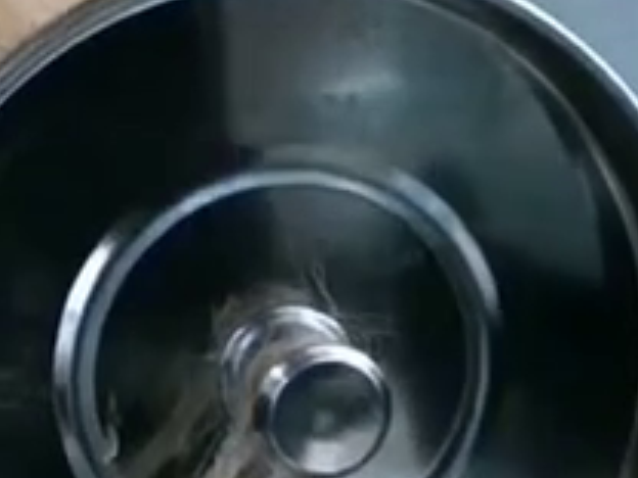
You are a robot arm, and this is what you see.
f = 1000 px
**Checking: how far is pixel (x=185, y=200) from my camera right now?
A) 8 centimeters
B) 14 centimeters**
A) 8 centimeters

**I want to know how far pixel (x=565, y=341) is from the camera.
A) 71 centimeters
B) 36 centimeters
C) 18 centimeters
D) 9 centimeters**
D) 9 centimeters

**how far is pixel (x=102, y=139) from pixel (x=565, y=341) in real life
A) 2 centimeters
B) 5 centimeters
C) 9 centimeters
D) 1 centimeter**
B) 5 centimeters

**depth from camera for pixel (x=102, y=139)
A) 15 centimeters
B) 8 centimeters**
B) 8 centimeters

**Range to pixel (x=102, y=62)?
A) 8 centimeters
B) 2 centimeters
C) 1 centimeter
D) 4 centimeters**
A) 8 centimeters

